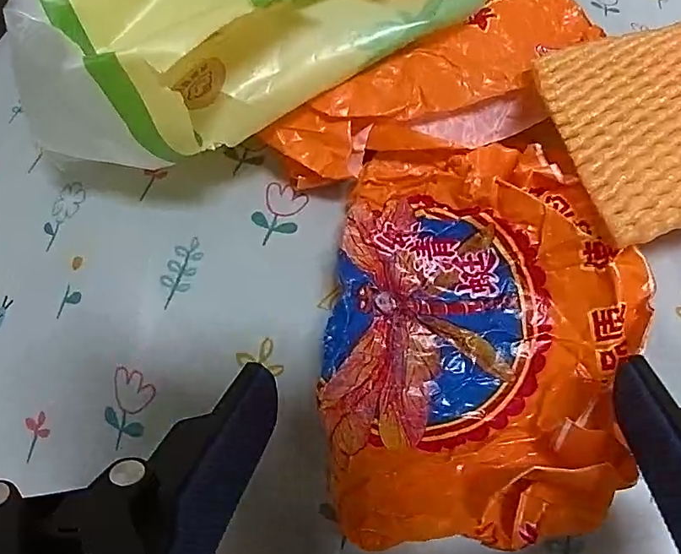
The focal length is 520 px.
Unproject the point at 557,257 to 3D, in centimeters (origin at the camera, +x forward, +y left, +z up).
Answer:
(12.9, -5.7, 0.5)

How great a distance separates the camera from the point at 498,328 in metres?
0.13

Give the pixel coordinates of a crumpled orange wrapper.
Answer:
(483, 350)

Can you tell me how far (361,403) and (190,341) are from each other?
0.189 ft

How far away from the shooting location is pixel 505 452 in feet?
0.38

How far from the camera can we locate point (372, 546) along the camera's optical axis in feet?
0.34

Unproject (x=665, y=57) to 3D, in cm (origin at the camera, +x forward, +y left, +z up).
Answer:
(12.5, -9.7, 6.6)

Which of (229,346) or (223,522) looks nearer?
(223,522)

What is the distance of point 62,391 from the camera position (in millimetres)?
144

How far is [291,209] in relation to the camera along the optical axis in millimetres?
167

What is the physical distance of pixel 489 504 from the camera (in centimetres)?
11.2

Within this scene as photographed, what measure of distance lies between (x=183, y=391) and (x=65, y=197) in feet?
0.30

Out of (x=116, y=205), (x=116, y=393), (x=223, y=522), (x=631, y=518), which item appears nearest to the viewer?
(x=223, y=522)

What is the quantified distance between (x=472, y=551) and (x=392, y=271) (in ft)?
0.25

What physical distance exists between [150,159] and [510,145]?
0.11 metres

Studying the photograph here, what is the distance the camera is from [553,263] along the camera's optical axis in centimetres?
13.0

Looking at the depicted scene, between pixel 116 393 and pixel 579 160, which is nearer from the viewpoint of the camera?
pixel 579 160

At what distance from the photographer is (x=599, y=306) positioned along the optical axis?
4.87 inches
